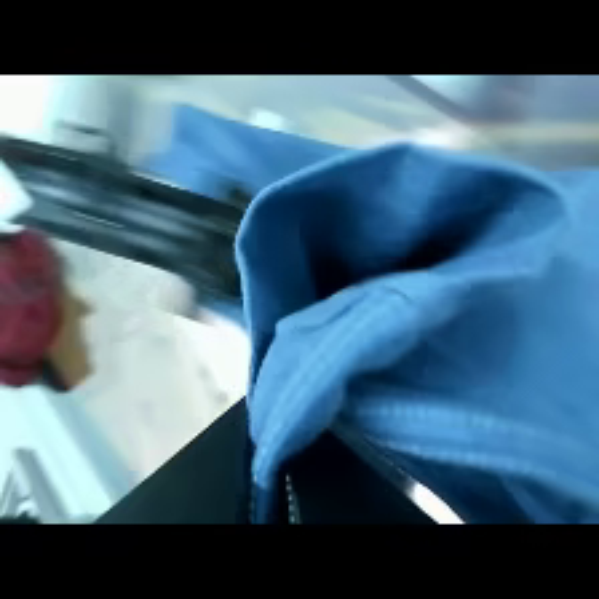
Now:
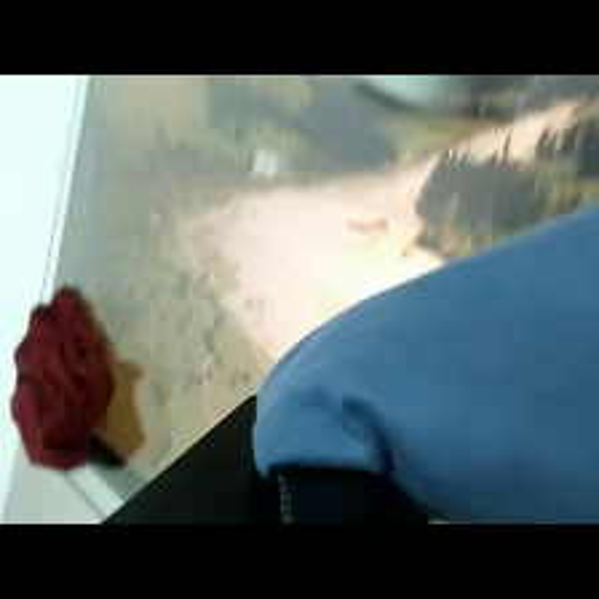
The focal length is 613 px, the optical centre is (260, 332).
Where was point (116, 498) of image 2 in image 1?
[53, 422]
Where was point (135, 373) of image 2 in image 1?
[83, 308]
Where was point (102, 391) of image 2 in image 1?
[52, 321]
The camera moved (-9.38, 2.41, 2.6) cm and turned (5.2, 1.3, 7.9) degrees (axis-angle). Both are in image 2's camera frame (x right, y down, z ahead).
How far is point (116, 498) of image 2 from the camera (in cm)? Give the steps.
Match in image 1: (53, 422)
Lens distortion: small
Corrected for the turn = (53, 422) rotated by (-5.2, -1.3, -7.9) degrees = (52, 510)
Parallax in x = 52 − 116 = -64 px
Pixels from centre = 52 − 260 = -208 px
Depth = (focal length × move right − pixels from centre × move ahead) / parallax = (613 × (-9.38) − (-208) × 2.6) / (-64) = (-5749.94 − (-540.8)) / (-64) = -5209.14 / (-64) = 81.4 cm
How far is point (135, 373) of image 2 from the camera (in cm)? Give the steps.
Match in image 1: (83, 308)
Lens distortion: small
Corrected for the turn = (83, 308) rotated by (-5.2, -1.3, -7.9) degrees = (70, 389)
Parallax in x = 70 − 135 = -65 px
Pixels from centre = 70 − 260 = -190 px
Depth = (focal length × move right − pixels from centre × move ahead) / parallax = (613 × (-9.38) − (-190) × 2.6) / (-65) = (-5749.94 − (-494)) / (-65) = -5255.94 / (-65) = 80.9 cm
